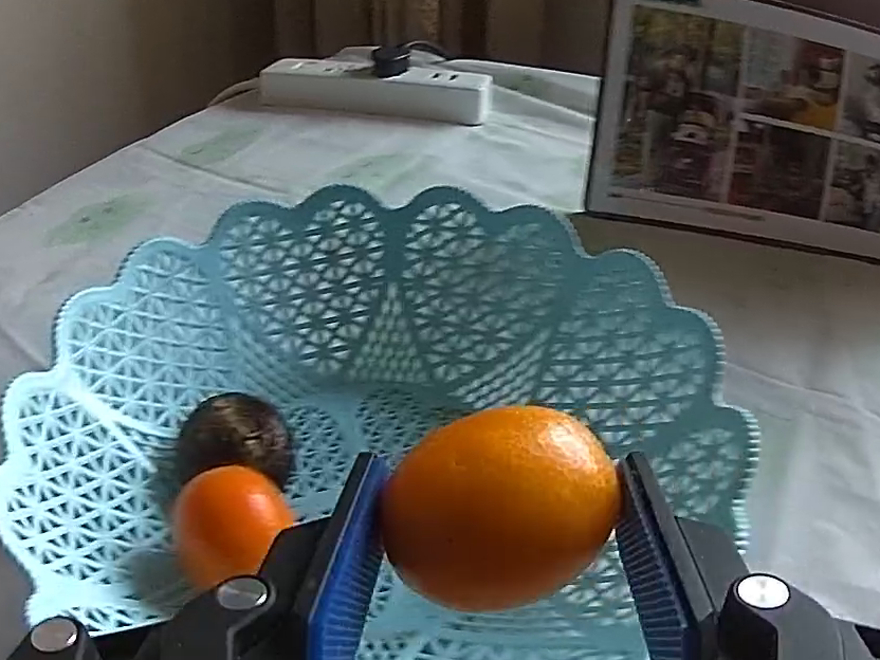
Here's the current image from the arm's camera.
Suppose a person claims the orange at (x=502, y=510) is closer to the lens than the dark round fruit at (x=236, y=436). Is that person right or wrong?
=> Right.
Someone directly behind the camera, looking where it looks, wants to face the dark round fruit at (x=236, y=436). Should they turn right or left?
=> Left.
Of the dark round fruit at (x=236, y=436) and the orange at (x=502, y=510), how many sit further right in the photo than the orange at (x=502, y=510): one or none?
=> None.
